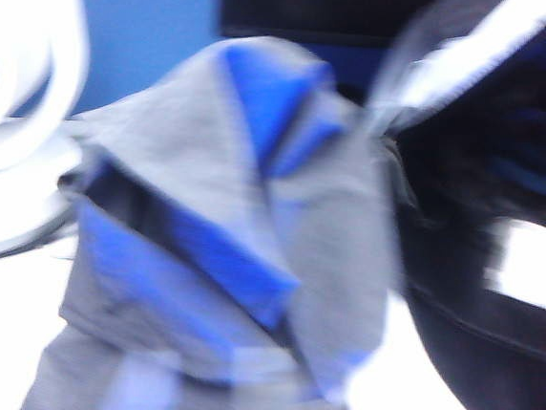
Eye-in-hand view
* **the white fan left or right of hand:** Left.
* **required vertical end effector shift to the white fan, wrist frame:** Up by 2.1 centimetres.
